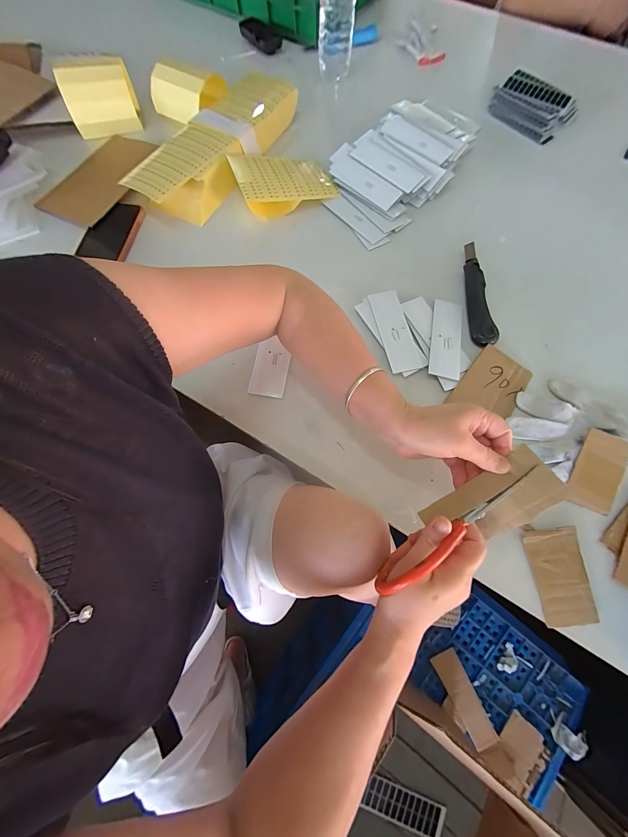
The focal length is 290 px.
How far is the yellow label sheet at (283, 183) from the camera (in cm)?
51.1
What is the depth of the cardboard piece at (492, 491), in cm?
27.6
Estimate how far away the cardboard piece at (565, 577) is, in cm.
32.7
